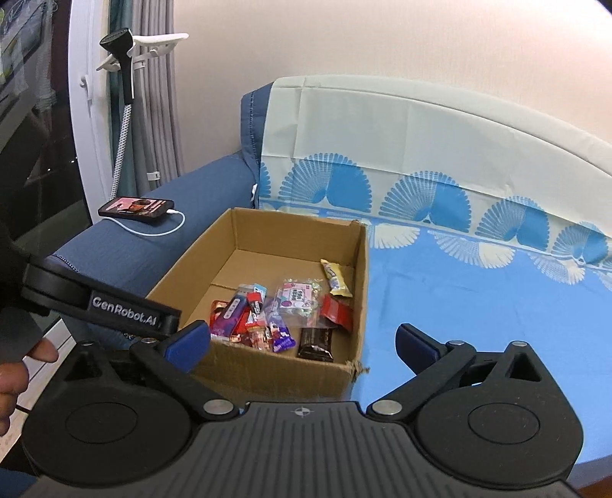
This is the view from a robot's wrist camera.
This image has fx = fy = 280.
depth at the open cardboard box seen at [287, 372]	28.5 cm
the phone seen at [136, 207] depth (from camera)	48.6 cm
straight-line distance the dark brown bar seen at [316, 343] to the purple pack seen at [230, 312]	14.3 cm
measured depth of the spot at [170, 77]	91.3 cm
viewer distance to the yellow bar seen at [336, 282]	50.9 cm
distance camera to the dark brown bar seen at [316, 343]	39.5 cm
